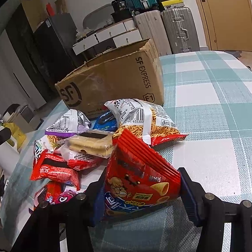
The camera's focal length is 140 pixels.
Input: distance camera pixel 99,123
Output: approx. 216 mm
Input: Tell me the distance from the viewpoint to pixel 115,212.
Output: approx. 87 mm
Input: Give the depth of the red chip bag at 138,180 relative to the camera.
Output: approx. 79 mm
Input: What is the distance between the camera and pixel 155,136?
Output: approx. 140 mm
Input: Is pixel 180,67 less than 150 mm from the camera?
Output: no
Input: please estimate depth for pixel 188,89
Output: approx. 234 mm
